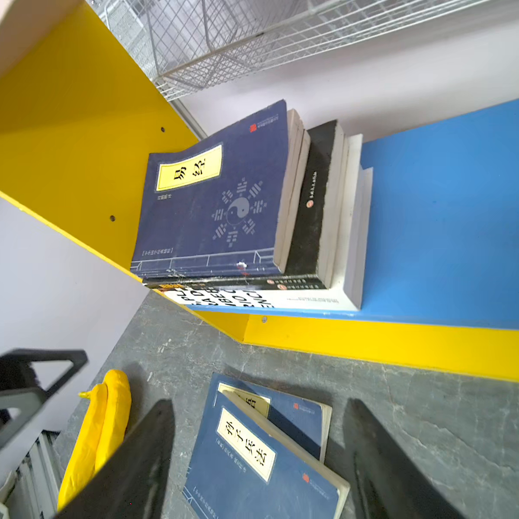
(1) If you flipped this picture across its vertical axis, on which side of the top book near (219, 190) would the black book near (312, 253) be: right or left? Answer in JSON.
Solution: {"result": "left"}
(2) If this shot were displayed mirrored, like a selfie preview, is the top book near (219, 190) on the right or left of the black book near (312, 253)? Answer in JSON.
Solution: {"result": "right"}
